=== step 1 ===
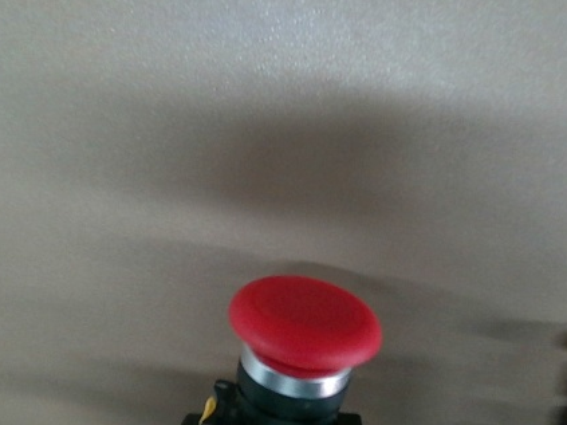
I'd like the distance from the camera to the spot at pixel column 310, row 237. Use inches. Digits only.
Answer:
6.5
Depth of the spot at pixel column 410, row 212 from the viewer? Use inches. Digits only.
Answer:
6.3
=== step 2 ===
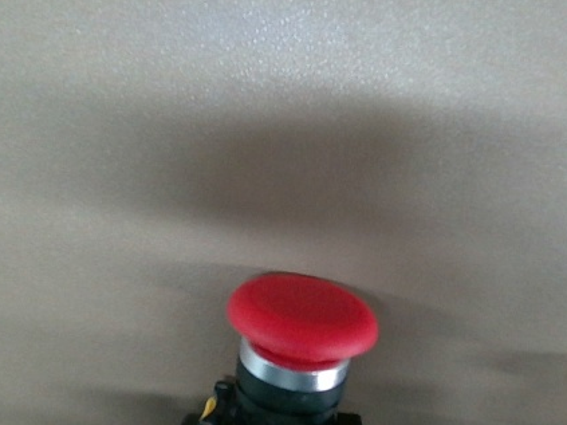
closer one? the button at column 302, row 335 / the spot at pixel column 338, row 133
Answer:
button at column 302, row 335
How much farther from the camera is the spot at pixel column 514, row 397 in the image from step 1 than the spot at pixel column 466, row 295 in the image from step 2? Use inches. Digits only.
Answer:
0.9
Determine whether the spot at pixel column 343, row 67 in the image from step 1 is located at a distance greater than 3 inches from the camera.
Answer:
Yes
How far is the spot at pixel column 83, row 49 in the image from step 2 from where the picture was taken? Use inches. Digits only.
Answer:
5.6
